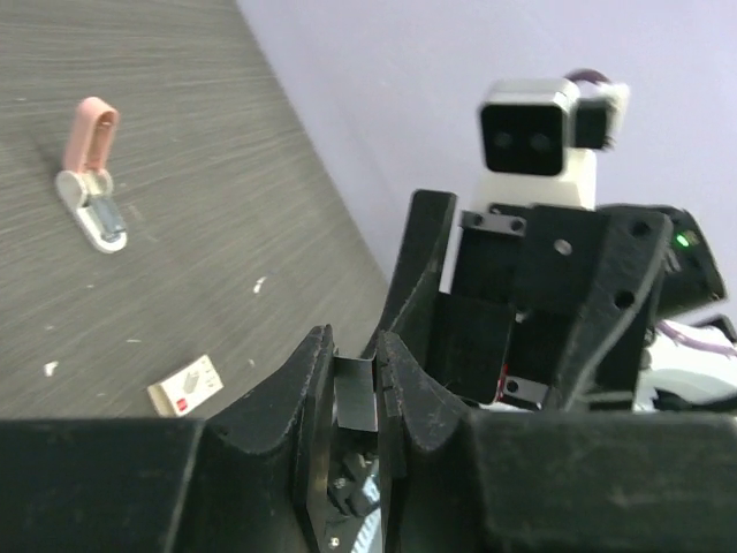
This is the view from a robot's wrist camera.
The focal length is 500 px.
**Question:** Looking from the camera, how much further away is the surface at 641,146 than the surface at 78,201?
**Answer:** 11.3 inches.

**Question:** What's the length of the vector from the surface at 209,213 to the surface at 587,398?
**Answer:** 15.7 inches.

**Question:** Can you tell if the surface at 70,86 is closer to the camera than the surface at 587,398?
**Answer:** No.

